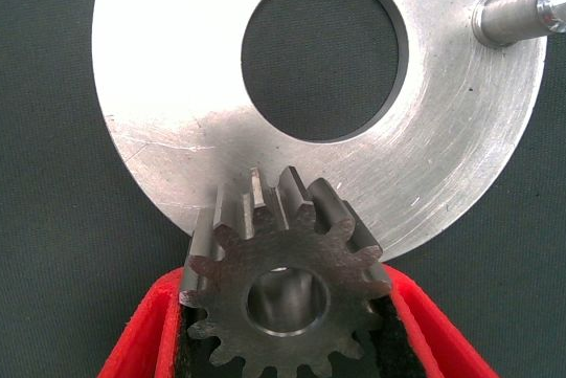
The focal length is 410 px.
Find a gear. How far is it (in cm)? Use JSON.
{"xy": [244, 267], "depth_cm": 7.5}
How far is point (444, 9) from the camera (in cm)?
11.8
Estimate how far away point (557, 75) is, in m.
0.13
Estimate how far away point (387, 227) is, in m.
0.13
